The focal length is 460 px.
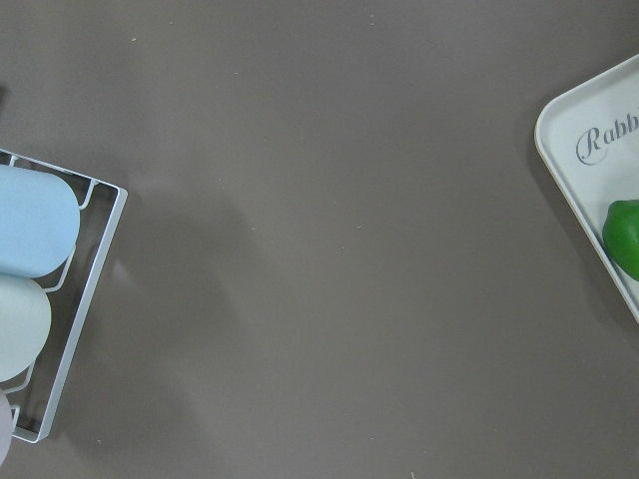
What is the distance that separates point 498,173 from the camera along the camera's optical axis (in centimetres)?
38.4

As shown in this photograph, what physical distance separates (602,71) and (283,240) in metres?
0.302

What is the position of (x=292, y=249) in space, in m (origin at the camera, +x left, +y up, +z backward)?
(0.024, -0.007, -0.391)

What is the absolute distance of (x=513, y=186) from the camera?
0.383 metres

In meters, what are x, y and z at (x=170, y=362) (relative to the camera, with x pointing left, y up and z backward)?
(0.126, -0.102, -0.392)

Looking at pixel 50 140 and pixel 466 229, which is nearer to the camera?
pixel 466 229

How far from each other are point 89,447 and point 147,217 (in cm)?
20.1

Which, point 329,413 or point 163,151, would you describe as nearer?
point 329,413

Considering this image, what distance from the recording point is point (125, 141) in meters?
0.407

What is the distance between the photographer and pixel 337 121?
0.396m

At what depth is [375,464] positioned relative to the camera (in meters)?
0.375

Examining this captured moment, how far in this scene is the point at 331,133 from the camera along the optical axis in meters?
0.396

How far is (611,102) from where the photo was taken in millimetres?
381

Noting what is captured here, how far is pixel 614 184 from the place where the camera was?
0.376 m

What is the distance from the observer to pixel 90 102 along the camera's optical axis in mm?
412

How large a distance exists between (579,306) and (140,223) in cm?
37.2

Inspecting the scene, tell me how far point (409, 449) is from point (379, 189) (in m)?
0.213

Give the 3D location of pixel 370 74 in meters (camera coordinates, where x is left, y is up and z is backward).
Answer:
(-0.044, 0.144, -0.397)

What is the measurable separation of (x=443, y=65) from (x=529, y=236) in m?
0.160

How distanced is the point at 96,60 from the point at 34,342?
9.94 inches

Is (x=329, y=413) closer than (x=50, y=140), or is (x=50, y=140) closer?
(x=329, y=413)
